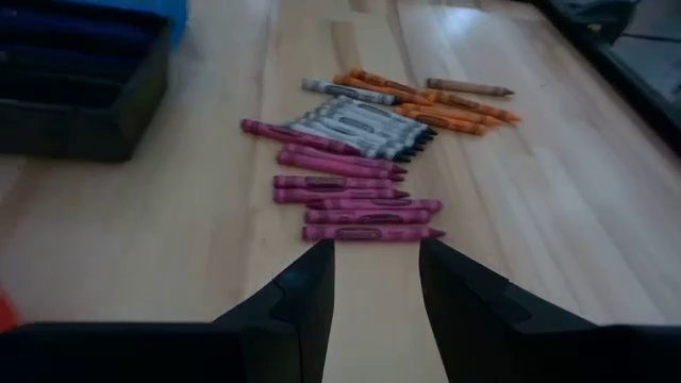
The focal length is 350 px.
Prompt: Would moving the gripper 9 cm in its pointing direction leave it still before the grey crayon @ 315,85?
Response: Yes

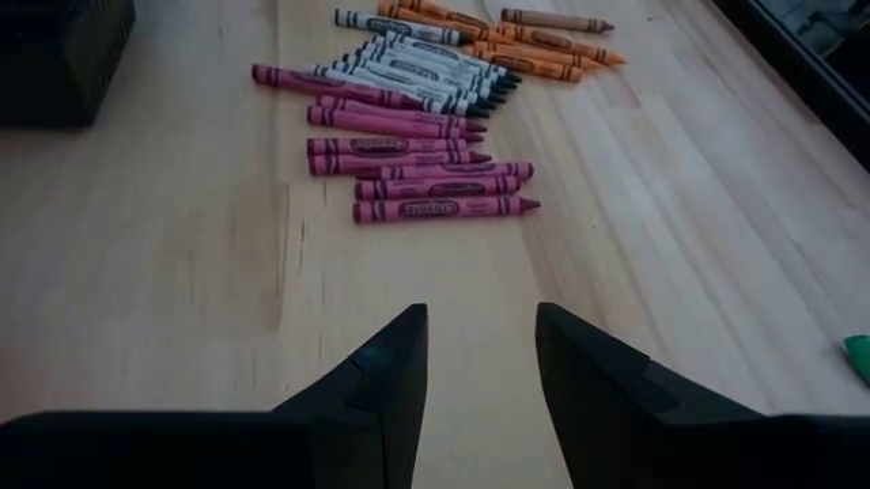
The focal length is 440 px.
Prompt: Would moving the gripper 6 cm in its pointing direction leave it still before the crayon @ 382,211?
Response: Yes

